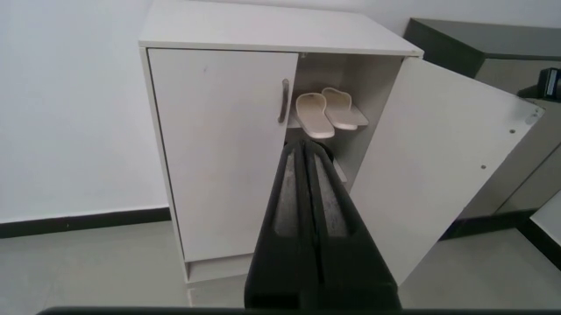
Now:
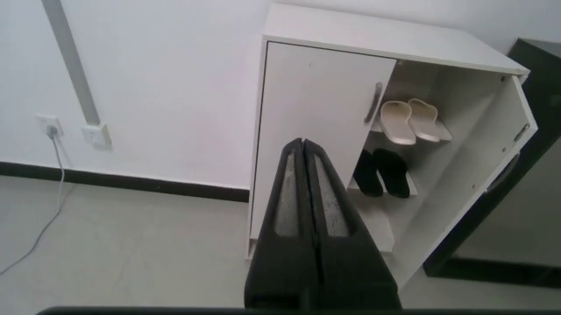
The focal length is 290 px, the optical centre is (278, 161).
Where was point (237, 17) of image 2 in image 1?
[116, 18]
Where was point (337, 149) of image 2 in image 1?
[256, 154]
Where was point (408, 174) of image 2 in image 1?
[335, 162]
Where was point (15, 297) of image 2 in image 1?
out of view
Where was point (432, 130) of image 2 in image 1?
[349, 118]
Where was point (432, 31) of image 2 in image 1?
[333, 17]
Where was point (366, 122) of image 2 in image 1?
[281, 122]
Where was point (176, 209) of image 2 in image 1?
[94, 245]
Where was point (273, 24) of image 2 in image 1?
[154, 24]
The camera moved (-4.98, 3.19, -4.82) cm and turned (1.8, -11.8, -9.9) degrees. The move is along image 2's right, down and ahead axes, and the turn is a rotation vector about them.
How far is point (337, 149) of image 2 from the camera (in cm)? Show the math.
In image 1: (256, 154)
Lens distortion: small
Corrected for the turn = (256, 154) rotated by (-1.8, 11.8, 9.9) degrees = (316, 165)
Parallax in x = 316 − 337 = -21 px
Pixels from centre = 316 − 278 = 38 px
Depth = (focal length × move right − pixels from centre × move ahead) ÷ parallax = (290 × (-4.98) − 38 × (-4.82)) ÷ (-21) = (-1444.2 − (-183.16)) ÷ (-21) = -1261.04 ÷ (-21) = 60.0 cm
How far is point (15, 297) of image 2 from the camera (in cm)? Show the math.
In image 1: out of view, so can't triangulate
Depth ≈ 76.2 cm
